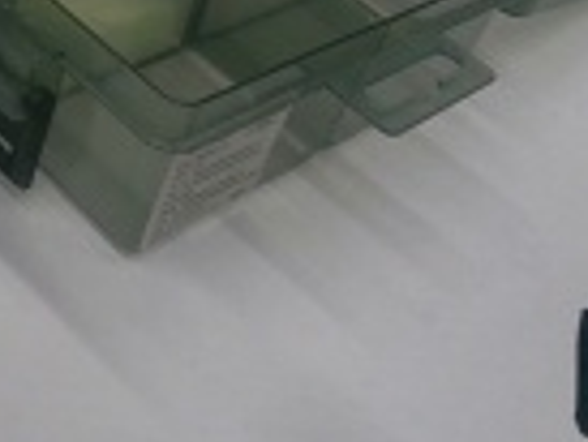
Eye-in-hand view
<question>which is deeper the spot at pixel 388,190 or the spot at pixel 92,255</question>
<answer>the spot at pixel 388,190</answer>
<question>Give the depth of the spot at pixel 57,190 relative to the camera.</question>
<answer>19.3 centimeters</answer>
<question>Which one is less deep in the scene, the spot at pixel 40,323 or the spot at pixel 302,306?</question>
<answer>the spot at pixel 40,323</answer>
